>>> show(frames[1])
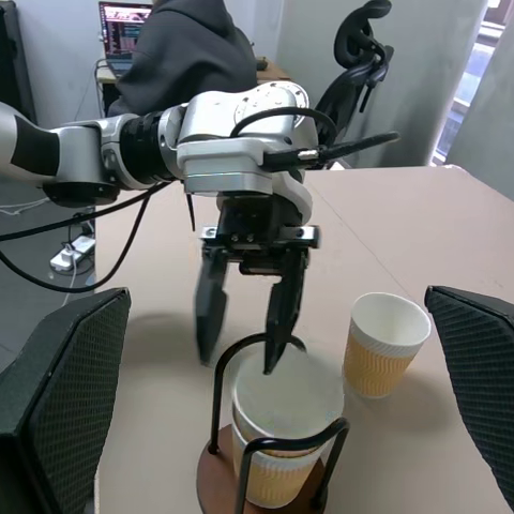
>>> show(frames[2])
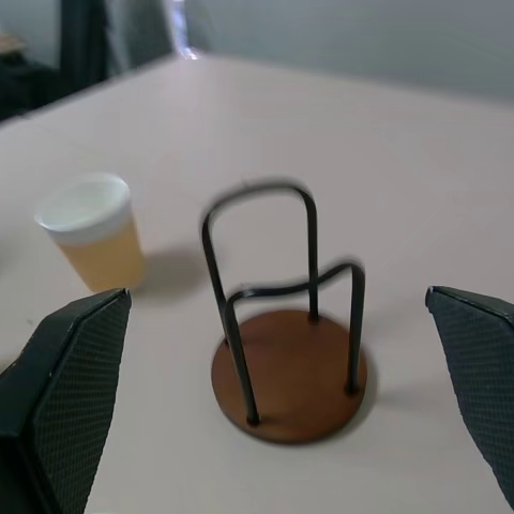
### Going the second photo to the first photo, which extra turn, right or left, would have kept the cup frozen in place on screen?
Right

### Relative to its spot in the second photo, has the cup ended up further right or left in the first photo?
Right

